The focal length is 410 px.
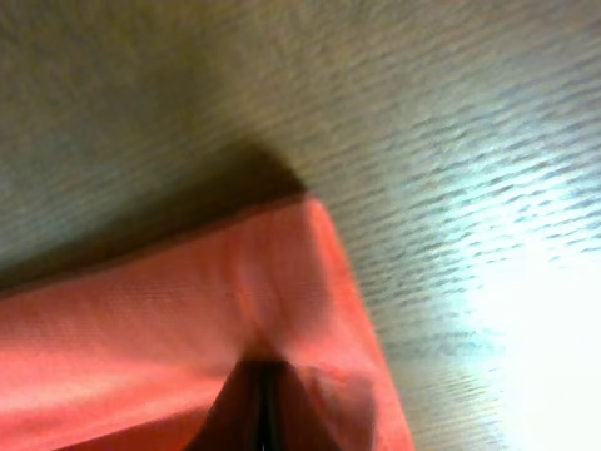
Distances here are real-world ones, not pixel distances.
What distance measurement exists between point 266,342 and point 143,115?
0.189 ft

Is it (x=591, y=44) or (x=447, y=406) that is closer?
(x=591, y=44)

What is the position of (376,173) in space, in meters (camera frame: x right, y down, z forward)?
(0.015, -0.011, 0.084)

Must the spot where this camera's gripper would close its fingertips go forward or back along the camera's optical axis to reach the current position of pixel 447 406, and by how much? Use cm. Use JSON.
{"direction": "forward", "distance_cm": 2.2}

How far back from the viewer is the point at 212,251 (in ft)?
0.289

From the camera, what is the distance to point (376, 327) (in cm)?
10.2

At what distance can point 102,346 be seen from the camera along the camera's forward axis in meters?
0.095

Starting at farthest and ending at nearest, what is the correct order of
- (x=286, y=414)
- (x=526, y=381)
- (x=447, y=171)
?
1. (x=526, y=381)
2. (x=447, y=171)
3. (x=286, y=414)

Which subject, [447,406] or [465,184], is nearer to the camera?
[465,184]

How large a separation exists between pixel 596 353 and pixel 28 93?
0.144 m

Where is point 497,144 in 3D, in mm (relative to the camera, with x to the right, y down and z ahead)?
(38, -16, 83)

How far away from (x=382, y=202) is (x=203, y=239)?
39mm

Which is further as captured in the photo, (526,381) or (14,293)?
(526,381)

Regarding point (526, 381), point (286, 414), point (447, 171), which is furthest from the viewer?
point (526, 381)

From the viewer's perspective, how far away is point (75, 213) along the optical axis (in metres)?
0.084

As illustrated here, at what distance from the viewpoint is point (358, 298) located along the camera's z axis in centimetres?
9.7

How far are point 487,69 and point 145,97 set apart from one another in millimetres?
63

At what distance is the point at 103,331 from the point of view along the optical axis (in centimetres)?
9.4

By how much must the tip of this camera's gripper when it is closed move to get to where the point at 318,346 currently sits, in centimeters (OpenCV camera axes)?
(1.4, -0.5, 0.4)

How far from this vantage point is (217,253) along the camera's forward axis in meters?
0.088

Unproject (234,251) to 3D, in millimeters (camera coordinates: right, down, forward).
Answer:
(-14, 6, 88)

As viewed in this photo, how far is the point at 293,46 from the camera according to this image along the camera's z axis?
7.2 cm

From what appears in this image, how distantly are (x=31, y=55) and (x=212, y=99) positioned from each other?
34 millimetres

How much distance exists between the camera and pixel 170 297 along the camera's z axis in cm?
9.1

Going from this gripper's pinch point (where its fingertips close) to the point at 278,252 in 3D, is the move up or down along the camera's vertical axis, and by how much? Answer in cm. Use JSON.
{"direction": "up", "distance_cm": 2.9}

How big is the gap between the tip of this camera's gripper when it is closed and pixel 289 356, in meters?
0.008

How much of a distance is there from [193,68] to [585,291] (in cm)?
10.0
